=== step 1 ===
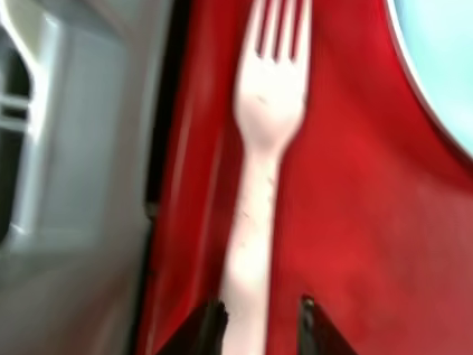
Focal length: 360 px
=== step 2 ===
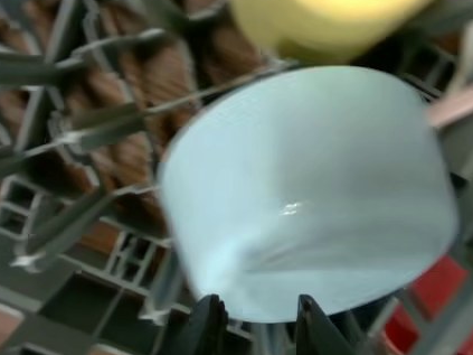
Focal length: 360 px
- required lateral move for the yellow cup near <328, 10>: right
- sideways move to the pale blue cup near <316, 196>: 1.7 cm right
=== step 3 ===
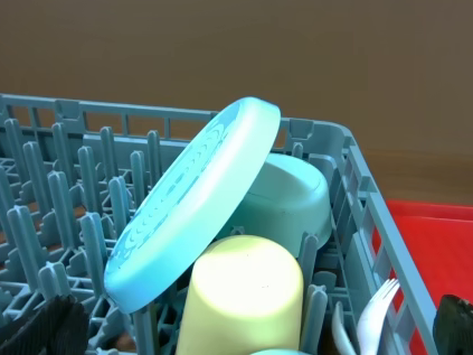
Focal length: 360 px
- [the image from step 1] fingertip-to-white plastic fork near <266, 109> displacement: 0.3 cm right, 3.9 cm up, 6.3 cm forward
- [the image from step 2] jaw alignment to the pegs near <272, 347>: 0.5 cm right, 5.5 cm down
